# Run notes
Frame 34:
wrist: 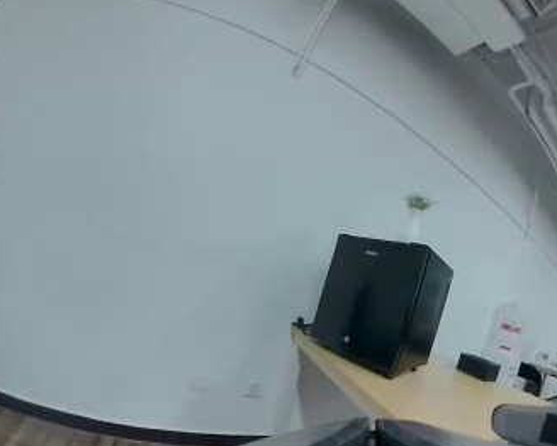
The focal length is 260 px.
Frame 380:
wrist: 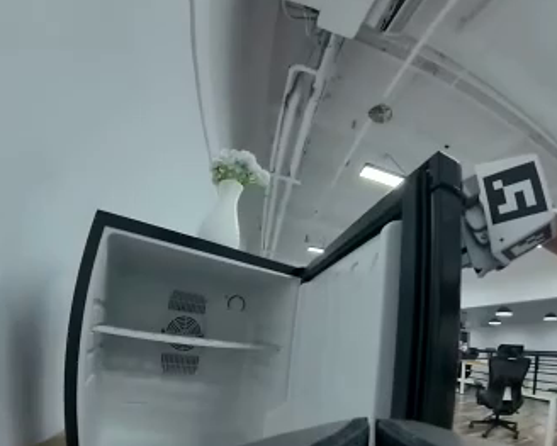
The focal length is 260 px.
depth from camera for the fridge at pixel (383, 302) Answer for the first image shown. approximately 3 feet
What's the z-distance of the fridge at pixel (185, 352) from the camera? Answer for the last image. approximately 2 feet
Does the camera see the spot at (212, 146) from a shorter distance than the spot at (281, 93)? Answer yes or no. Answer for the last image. yes
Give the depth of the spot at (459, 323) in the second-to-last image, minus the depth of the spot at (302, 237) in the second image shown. -14 feet
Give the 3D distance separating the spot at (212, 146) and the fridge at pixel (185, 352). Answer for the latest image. approximately 5 feet
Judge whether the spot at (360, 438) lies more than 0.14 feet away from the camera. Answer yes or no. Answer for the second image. yes
